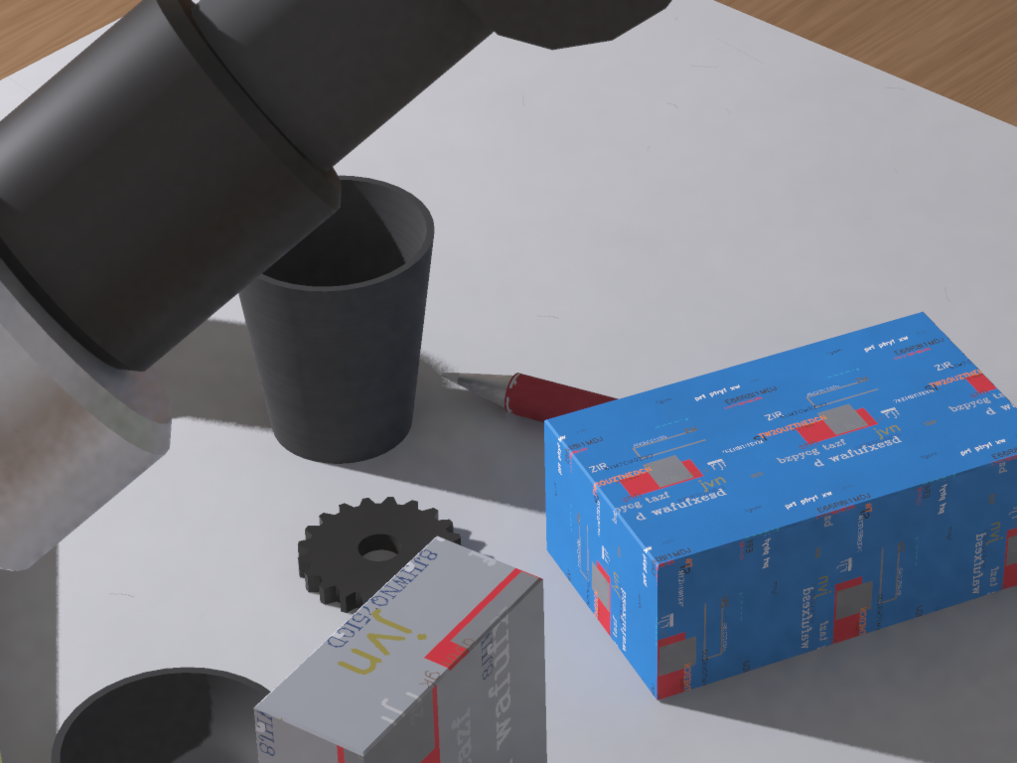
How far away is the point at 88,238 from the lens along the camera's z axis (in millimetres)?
633

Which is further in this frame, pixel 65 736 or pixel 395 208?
pixel 395 208

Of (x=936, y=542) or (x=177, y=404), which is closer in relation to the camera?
(x=936, y=542)

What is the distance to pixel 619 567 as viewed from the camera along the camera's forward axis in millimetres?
1204

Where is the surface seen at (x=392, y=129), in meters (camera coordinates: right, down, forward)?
(-0.052, -0.112, 1.517)

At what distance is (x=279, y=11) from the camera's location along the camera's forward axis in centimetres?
63.6

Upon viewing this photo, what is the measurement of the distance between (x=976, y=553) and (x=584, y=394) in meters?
0.178

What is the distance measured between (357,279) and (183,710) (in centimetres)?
22.2

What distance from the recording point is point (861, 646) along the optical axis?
1.226m

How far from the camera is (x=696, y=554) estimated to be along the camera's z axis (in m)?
1.173

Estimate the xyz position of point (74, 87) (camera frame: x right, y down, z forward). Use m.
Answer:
(-0.082, -0.055, 0.641)

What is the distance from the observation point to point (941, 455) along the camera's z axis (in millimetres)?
1214

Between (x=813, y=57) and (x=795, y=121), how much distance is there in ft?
0.187

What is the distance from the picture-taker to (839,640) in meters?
1.226

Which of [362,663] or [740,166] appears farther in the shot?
[740,166]

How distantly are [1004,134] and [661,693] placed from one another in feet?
1.334

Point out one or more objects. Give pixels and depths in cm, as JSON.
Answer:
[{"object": "box", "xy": [786, 502], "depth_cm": 119.4}]

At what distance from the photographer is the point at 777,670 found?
1216 mm
